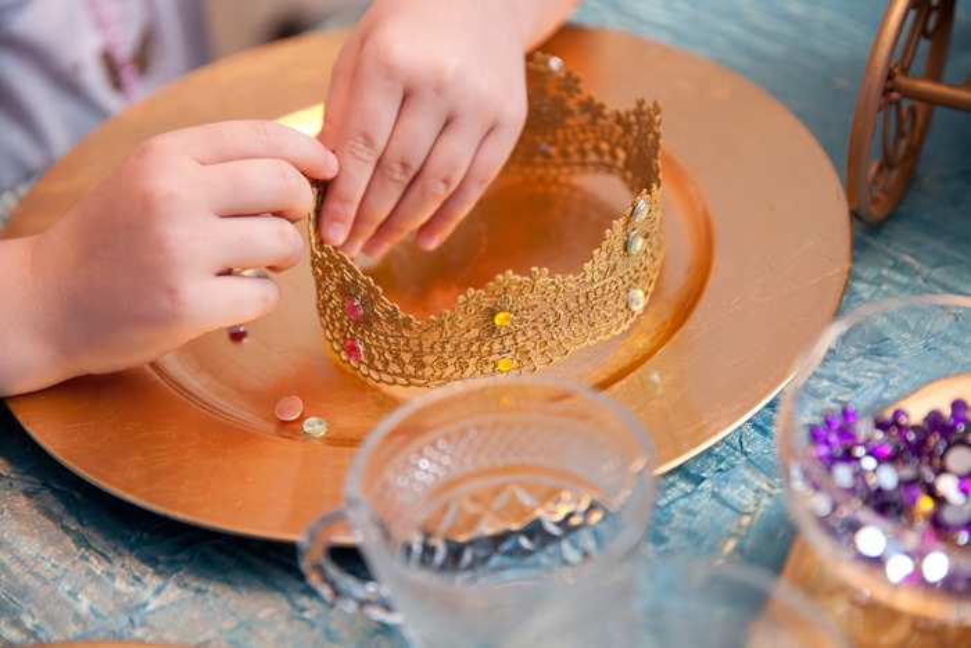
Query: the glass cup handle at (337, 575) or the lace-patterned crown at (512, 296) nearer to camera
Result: the glass cup handle
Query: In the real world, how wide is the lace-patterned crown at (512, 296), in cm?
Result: 13.6 cm
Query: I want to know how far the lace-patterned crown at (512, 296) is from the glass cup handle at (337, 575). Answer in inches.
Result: 5.5 in
